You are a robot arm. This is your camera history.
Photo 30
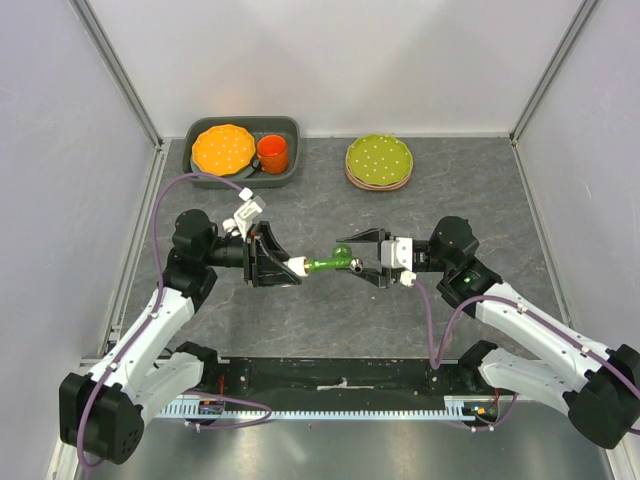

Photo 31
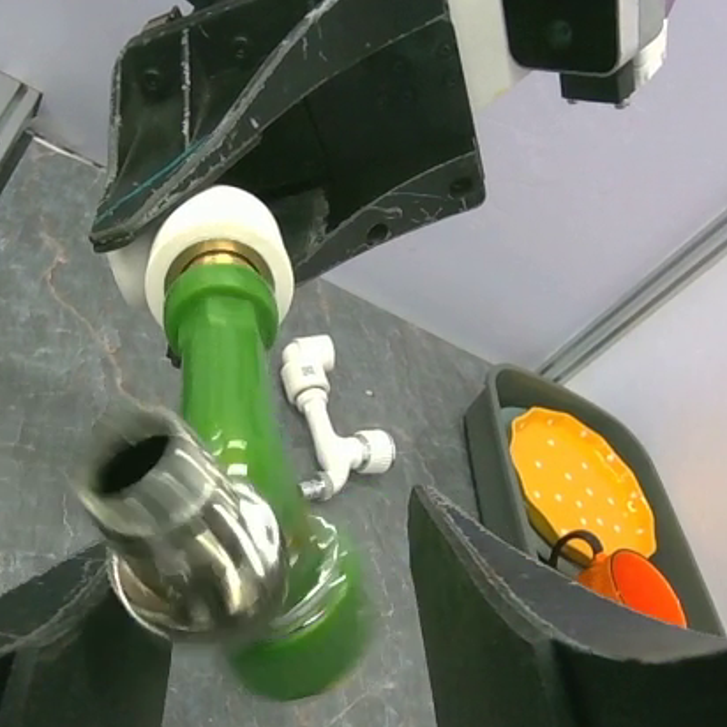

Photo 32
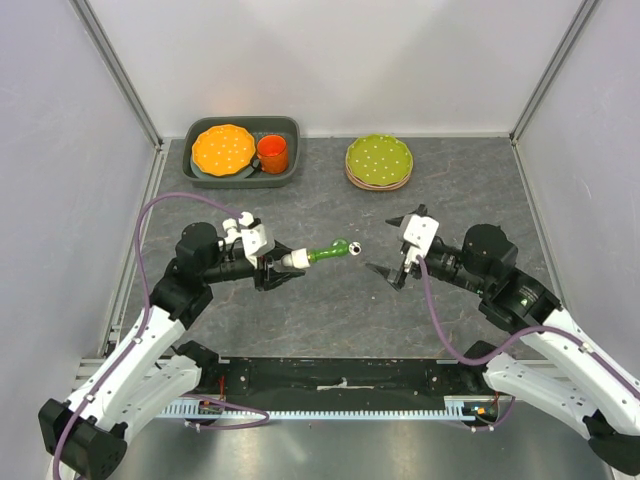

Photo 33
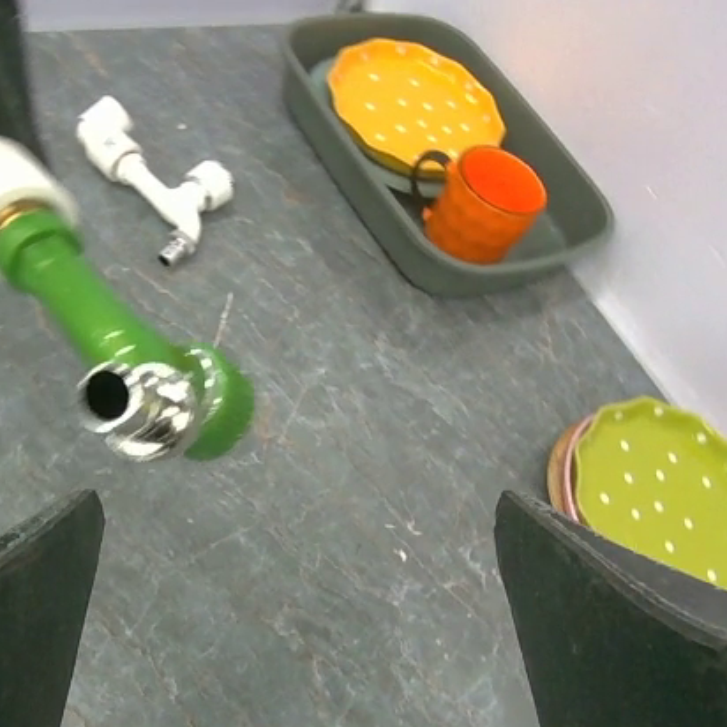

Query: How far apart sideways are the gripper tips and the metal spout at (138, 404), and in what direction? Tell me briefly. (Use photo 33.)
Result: 36 mm to the left, approximately.
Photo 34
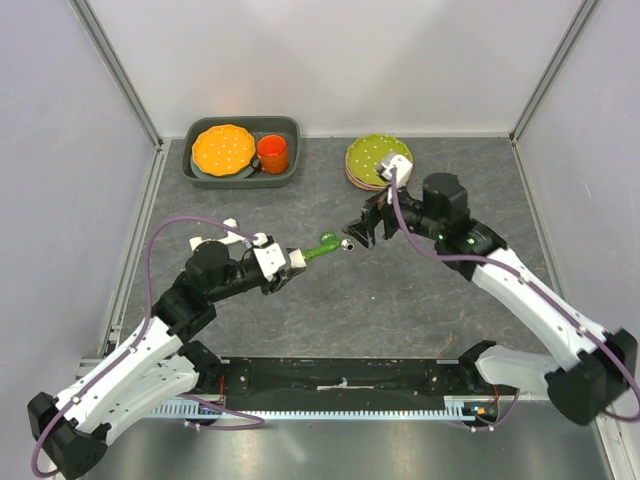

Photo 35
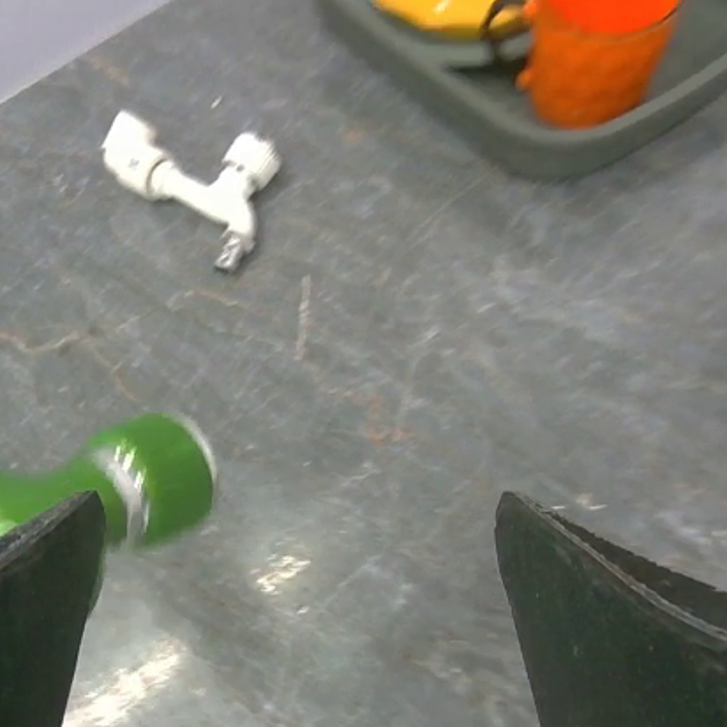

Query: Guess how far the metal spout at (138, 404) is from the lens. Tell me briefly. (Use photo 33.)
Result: Close to 156 mm.
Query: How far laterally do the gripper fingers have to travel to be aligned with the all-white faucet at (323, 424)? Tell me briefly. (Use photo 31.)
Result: Approximately 18 mm to the right.
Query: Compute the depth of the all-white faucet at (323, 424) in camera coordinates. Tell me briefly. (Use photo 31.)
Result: It's 585 mm away.
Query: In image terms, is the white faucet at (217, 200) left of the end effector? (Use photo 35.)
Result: yes
